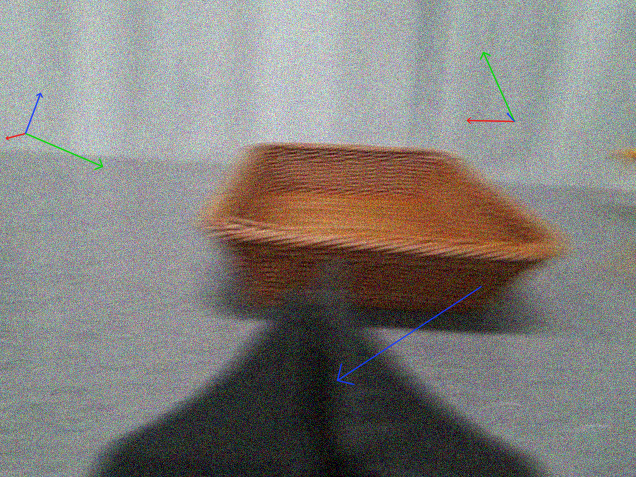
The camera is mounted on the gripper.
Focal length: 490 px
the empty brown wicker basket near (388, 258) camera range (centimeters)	30.5
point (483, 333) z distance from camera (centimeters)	33.4
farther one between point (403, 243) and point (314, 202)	point (314, 202)
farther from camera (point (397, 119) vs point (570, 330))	point (397, 119)
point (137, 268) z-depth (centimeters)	39.6
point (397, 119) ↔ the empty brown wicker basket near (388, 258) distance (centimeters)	49.9
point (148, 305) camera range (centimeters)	34.1
